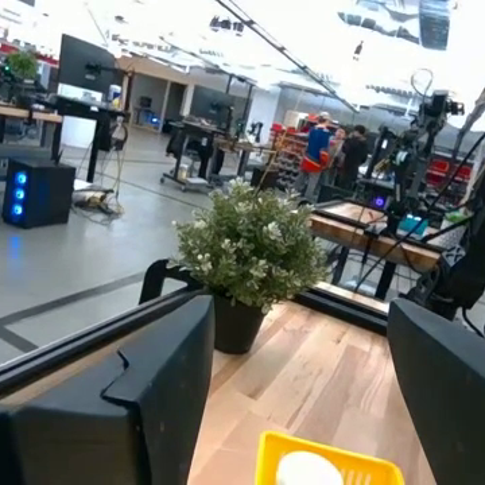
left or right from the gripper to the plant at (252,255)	left
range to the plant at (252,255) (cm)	50.2
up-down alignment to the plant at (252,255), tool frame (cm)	12.5 down
